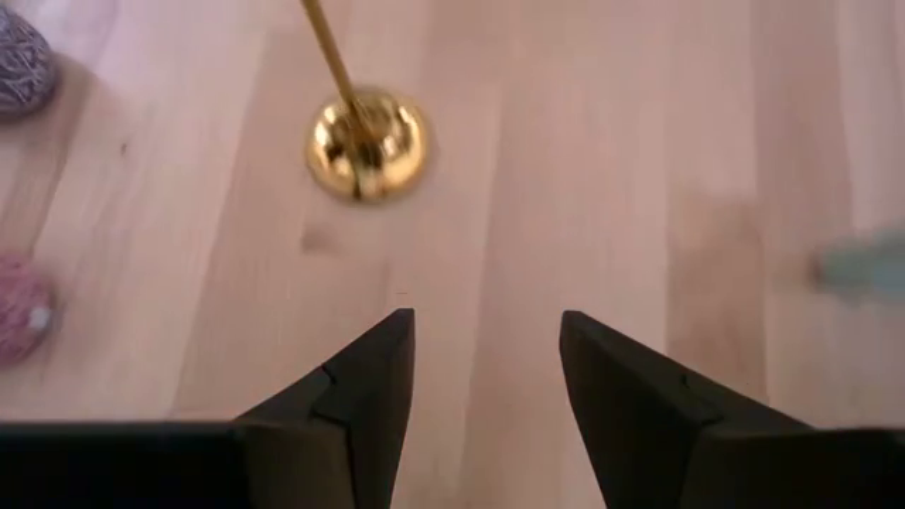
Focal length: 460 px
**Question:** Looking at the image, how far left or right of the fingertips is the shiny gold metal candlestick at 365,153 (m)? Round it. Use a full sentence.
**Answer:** The side offset from the fingertips to the shiny gold metal candlestick at 365,153 works out to 0.05 m to the left.

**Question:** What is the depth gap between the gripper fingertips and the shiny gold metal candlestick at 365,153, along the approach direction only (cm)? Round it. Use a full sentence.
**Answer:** The shiny gold metal candlestick at 365,153 lies ahead of the gripper tips, along the gripper axis, by 15 cm.

